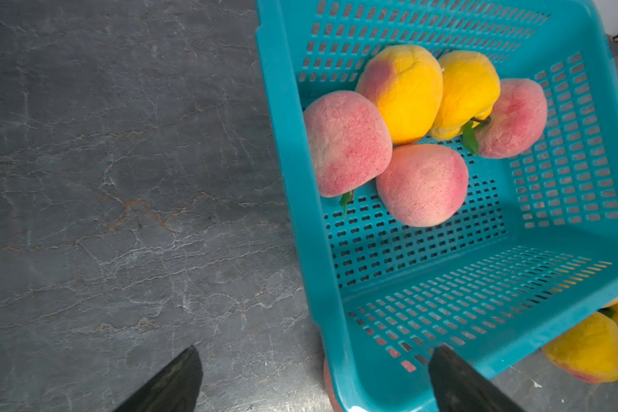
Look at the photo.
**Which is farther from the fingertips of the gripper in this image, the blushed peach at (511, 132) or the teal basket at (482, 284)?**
the blushed peach

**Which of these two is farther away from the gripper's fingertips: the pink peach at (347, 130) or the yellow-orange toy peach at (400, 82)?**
the yellow-orange toy peach

